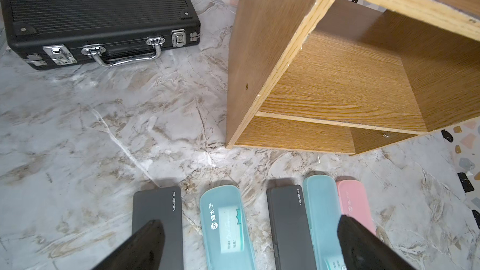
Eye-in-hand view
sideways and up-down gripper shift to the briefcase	Left: 25.8 centimetres, up: 11.3 centimetres.
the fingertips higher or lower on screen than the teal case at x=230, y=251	Higher.
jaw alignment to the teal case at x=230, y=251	Left: 3.4 centimetres, down: 21.7 centimetres.
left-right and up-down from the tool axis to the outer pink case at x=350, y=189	Right: 21.8 centimetres, down: 21.0 centimetres.
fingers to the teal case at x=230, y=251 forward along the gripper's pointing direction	11.4 centimetres.
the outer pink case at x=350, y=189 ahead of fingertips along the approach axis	23.2 centimetres.
